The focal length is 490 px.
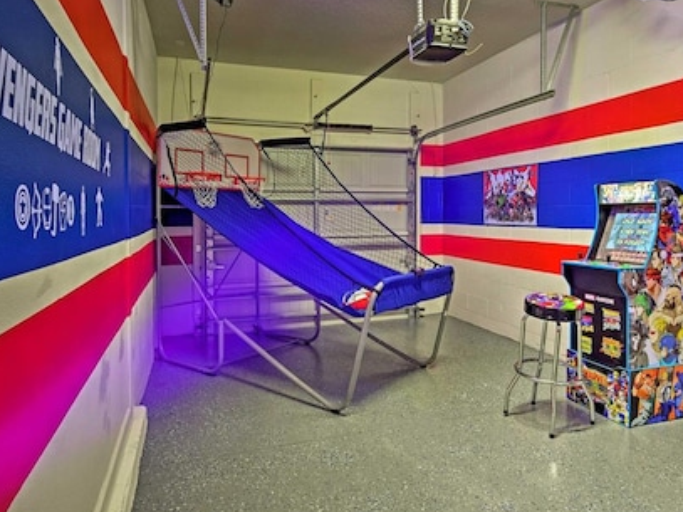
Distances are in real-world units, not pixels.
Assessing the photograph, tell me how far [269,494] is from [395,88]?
525 cm

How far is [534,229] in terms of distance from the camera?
497 cm

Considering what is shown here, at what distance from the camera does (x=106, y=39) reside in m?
2.17

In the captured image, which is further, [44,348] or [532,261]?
[532,261]

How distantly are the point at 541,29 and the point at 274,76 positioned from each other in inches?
122

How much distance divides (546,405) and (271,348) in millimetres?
2728

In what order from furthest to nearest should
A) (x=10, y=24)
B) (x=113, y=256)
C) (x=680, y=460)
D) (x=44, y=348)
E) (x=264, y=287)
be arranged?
(x=264, y=287) > (x=680, y=460) > (x=113, y=256) > (x=44, y=348) > (x=10, y=24)

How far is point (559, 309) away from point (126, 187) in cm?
265

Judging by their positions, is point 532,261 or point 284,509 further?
point 532,261

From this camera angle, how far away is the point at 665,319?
10.5 ft

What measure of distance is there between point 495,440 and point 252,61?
4744mm

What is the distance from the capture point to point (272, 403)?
3.71 metres

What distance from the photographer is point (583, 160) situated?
169 inches

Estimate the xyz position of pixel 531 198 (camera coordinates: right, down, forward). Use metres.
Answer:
(1.99, -0.60, 5.00)

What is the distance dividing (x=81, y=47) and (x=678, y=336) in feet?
12.3

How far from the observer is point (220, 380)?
13.9 ft

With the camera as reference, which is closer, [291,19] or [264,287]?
[291,19]

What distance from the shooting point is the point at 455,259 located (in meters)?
6.46

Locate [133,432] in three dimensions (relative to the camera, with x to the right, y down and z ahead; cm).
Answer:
(-120, 101, 299)

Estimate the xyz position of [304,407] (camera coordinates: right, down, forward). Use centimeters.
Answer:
(-26, 107, 363)

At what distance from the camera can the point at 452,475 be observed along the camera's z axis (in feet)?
8.74

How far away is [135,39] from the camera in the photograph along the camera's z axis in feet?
10.9

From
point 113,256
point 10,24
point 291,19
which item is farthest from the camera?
point 291,19
